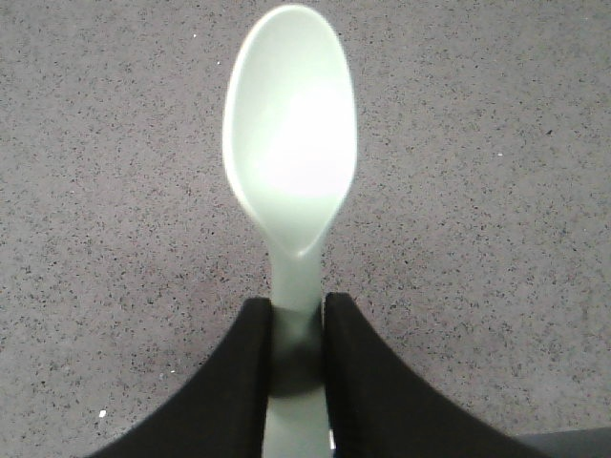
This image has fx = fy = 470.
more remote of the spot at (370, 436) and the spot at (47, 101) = The spot at (47, 101).
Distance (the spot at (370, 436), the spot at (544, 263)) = 377 millimeters.
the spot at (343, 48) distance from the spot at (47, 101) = 274 millimeters.
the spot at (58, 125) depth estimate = 413 millimeters.
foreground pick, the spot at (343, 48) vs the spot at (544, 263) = The spot at (544, 263).
